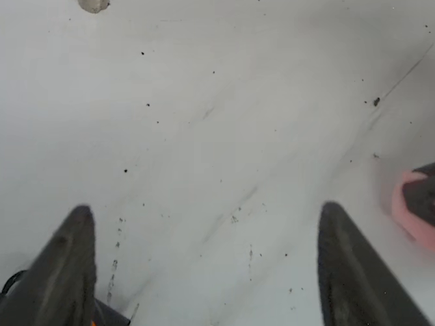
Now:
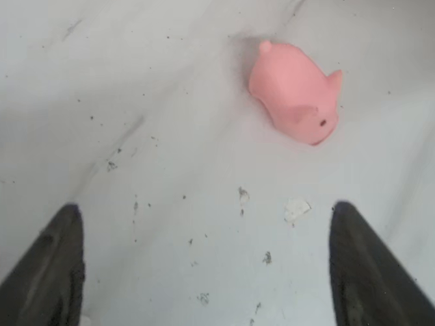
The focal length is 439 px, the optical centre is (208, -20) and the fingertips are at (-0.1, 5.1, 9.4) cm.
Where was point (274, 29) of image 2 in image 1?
[354, 137]
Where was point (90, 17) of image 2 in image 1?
[220, 106]
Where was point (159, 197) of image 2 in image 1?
[268, 250]
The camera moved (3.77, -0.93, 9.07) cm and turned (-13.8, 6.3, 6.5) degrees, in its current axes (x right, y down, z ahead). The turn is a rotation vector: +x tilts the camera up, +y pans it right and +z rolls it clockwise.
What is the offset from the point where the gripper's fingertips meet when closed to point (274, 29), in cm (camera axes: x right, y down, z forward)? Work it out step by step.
In image 1: (354, 137)
Lens distortion: small
With the camera's turn undone = (354, 137) rotated by (13.8, -6.3, -6.5) degrees = (306, 9)
Parallax in x = 306 - 274 = 32 px
Pixels from centre = 306 - 208 = 98 px
Depth = (focal length × move right - pixels from centre × move ahead) / parallax = (439 × 3.77 - 98 × 9.07) / 32 = (1655.03 - 888.86) / 32 = 766.17 / 32 = 23.9 cm
Right of the camera ≈ 3.6 cm
Down from the camera ≈ 2.5 cm
From the fingertips = (right, down, depth) - fingertips = (3.6, 2.5, 23.9) - (-0.1, 5.1, 9.4) = (3.7, -2.6, 14.5) cm
If I closed now, would that point be between the fingertips? no
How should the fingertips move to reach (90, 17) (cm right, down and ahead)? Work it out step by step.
In image 1: (220, 106)
Lens distortion: small
With the camera's turn undone = (220, 106) rotated by (13.8, -6.3, -6.5) degrees = (180, -2)
Parallax in x = 180 - 90 = 90 px
Pixels from centre = 180 - 208 = -28 px
Depth = (focal length × move right - pixels from centre × move ahead) / parallax = (439 × 3.77 - (-28) × 9.07) / 90 = (1655.03 - (-253.96)) / 90 = 1908.99 / 90 = 21.2 cm
Right of the camera = (x - centre x) × depth / focal length = (90 - 208) × 21.2 / 439 = -5.7 cm
Down from the camera = (y - centre y) × depth / focal length = (17 - (-20)) × 21.2 / 439 = 1.8 cm
From the fingertips = (right, down, depth) - fingertips = (-5.7, 1.8, 21.2) - (-0.1, 5.1, 9.4) = (-5.6, -3.3, 11.8) cm
If I closed now, would that point be between the fingertips? no
